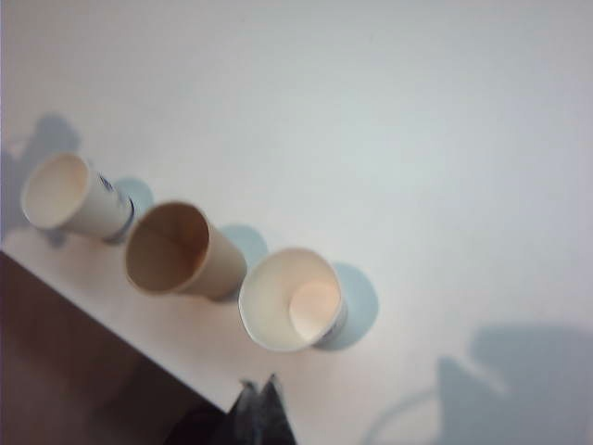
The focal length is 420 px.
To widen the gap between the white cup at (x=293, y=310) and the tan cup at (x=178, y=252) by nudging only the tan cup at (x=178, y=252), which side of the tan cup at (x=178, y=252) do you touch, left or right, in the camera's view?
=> Right
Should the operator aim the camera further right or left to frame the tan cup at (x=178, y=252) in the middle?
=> Left
